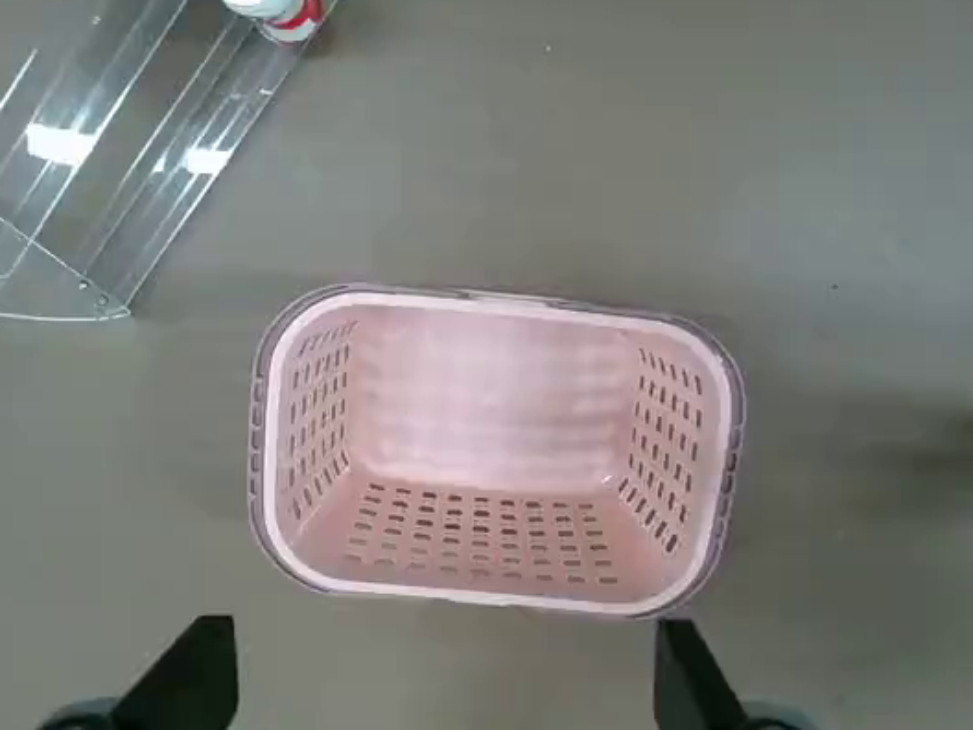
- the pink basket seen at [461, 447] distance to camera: 613 millimeters
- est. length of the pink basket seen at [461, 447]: 297 millimeters
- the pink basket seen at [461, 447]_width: 198 millimeters
